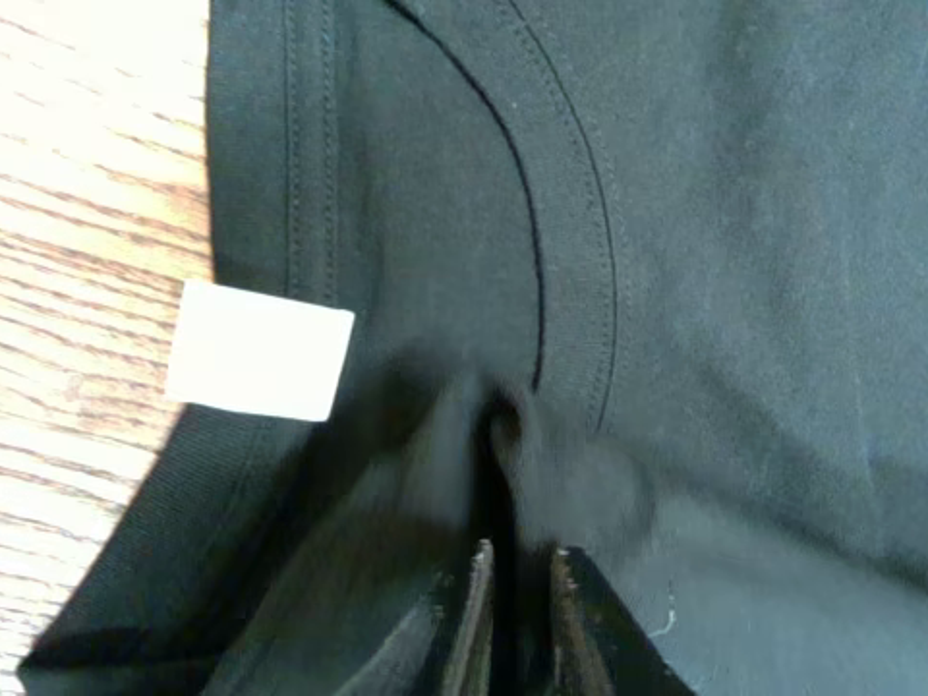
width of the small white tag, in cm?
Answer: About 3.7 cm.
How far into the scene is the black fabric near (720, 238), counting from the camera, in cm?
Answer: About 16.8 cm.
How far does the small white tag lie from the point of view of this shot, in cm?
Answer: About 14.2 cm.
